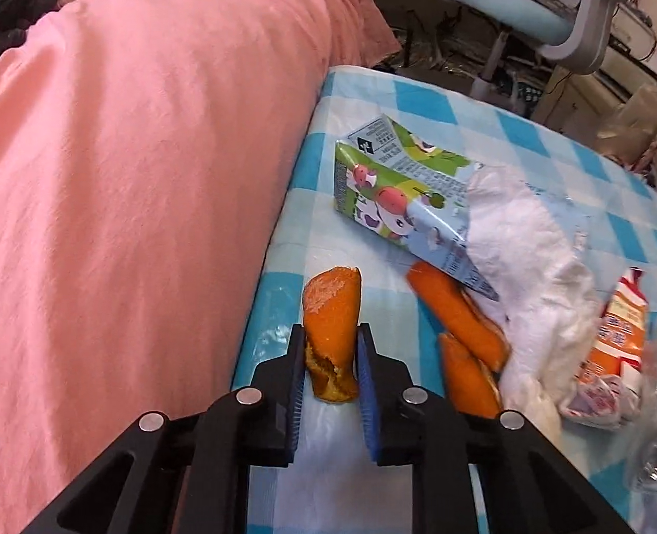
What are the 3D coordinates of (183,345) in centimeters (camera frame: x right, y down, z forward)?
(-5.0, 2.7, 10.1)

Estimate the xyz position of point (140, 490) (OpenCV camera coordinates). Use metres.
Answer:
(-0.037, 0.045, 0.044)

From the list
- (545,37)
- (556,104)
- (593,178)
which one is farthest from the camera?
(556,104)

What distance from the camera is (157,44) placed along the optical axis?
165 millimetres

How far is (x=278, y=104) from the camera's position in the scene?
18.1cm

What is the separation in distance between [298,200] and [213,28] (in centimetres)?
16.5

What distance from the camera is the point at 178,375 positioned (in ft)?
0.316

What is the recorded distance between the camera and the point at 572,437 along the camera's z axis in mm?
119

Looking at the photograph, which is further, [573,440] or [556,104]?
[556,104]

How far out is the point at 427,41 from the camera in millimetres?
1117

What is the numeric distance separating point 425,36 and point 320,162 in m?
1.400

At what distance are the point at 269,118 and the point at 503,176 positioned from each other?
0.130 metres

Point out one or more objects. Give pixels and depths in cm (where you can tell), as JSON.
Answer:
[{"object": "orange wrapper", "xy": [616, 332]}, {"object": "green milk carton", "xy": [397, 196], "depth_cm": 13.1}, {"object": "pink blanket", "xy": [94, 149], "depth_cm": 11.0}]

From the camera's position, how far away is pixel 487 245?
0.361 ft

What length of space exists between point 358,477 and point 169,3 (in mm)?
406

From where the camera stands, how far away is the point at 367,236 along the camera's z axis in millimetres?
166

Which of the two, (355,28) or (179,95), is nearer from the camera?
(179,95)

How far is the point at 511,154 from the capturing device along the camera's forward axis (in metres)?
0.236
